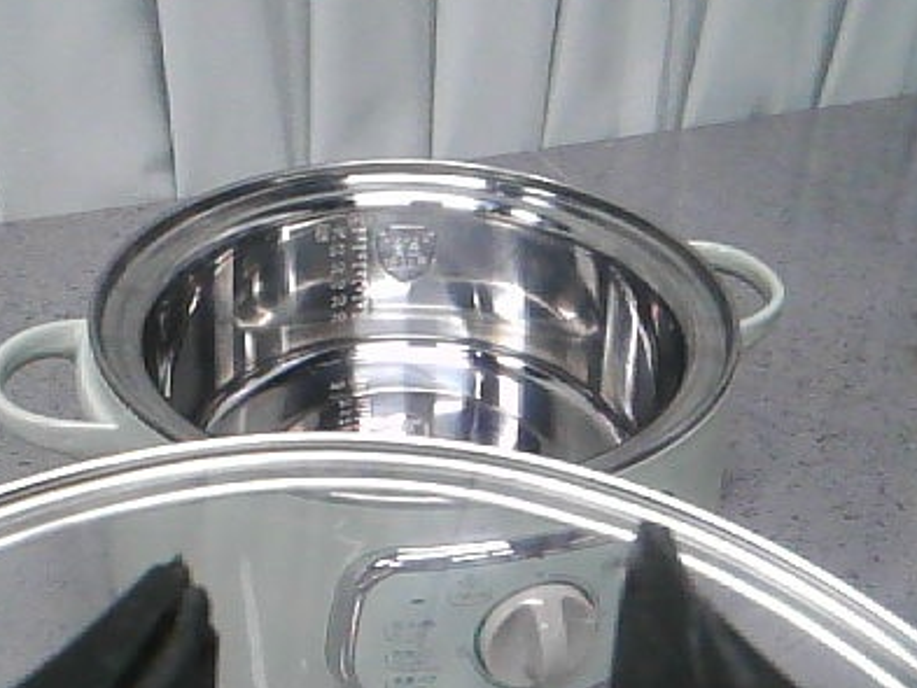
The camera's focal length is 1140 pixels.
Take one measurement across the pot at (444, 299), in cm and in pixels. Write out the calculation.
True span ≈ 22.8 cm
Opposite edges: (94, 296), (738, 346)
Span in pixels = √((738 - 94)² + (346 - 296)²) = 646 px
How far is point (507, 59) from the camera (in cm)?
82.6
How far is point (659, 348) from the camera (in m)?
0.440
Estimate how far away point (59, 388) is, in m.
0.594
